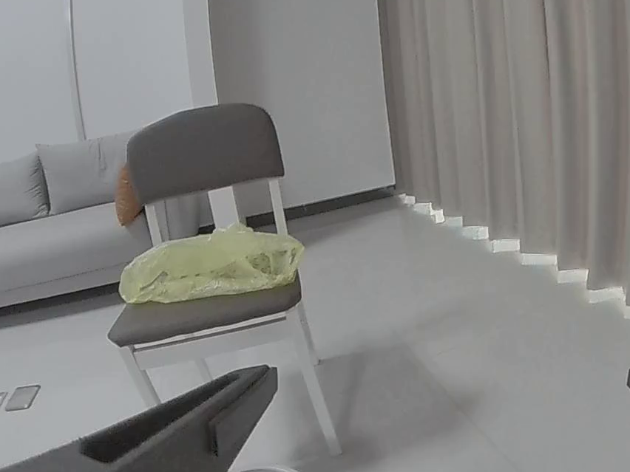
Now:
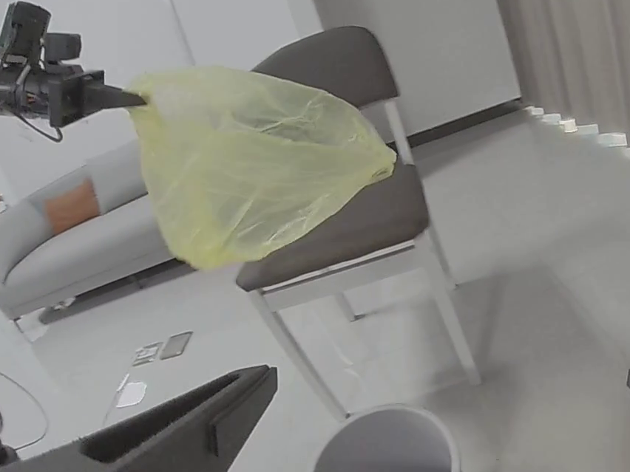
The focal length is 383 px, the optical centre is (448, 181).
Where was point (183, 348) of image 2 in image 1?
[30, 402]
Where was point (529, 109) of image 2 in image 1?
[402, 197]
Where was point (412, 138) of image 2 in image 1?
[287, 213]
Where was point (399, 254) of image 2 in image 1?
[269, 325]
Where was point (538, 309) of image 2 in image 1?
[398, 385]
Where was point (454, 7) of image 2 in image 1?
[345, 91]
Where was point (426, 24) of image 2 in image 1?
[315, 102]
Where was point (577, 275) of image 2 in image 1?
[435, 354]
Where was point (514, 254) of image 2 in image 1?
[377, 334]
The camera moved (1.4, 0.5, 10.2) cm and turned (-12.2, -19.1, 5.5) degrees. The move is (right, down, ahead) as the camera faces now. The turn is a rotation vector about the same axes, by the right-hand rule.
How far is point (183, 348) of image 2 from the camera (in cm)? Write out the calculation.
In image 1: (30, 402)
Lens distortion: too large to triangulate
Estimated depth ≈ 121.3 cm
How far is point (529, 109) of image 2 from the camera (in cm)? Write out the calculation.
In image 1: (402, 197)
Lens distortion: small
Without the rotation = (402, 197) rotated by (12.2, 19.1, -5.5) degrees = (529, 112)
Shift in y = 112 − 109 = 3 px, too small to triangulate
Estimated depth ≈ 270.3 cm
